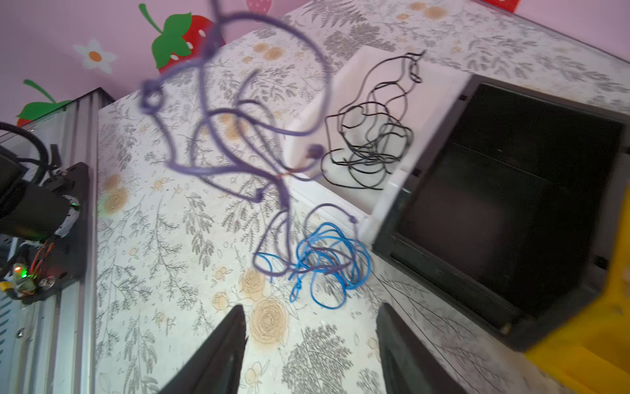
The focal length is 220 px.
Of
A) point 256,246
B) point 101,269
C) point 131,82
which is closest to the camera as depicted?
point 256,246

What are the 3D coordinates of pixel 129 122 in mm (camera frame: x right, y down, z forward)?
(-339, -121, 411)

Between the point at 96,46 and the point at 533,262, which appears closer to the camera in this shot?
the point at 533,262

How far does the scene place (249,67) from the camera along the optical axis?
425mm

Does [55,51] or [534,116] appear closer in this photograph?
[534,116]

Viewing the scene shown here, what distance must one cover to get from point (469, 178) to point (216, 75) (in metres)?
0.453

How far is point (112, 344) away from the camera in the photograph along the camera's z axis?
0.236 meters

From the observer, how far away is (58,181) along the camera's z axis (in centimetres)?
33.6

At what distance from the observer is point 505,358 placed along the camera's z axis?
0.176 metres

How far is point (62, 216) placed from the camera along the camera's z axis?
0.300 meters

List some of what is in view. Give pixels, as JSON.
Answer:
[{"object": "black cable", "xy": [370, 155]}, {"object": "purple cable", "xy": [285, 198]}, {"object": "blue cable", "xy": [327, 252]}]

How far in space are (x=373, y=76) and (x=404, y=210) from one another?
0.159 metres

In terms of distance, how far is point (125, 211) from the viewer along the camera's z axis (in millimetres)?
317

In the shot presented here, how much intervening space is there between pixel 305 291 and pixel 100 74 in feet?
1.969

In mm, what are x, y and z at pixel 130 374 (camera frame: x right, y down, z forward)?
(-181, 170, 219)

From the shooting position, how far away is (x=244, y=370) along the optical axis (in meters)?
0.204

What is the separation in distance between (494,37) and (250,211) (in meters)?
0.444

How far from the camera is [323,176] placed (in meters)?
0.280
